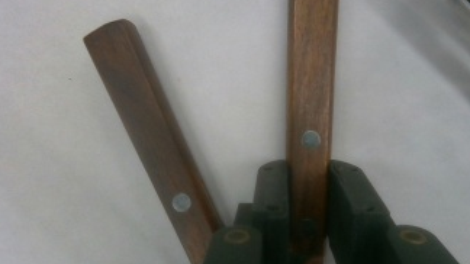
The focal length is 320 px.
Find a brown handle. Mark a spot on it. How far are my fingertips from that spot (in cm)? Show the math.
Where the fingertips would meet: pixel (304, 182), depth: about 11.2 cm
Brown handle: pixel (113, 44), depth: about 9.8 cm
Forward = object depth - fingertip depth = 9.8 - 11.2 = -1.4 cm
Right of the fingertips: about -6.1 cm
Down from the fingertips: about -4.4 cm
Distance = sqrt(forward^2 + right^2 + down^2) = sqrt((-1.4)^2 + (-6.1)^2 + (-4.4)^2) = 7.7 cm
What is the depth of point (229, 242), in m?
0.065
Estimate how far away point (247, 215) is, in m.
0.081
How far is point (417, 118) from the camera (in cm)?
11.0
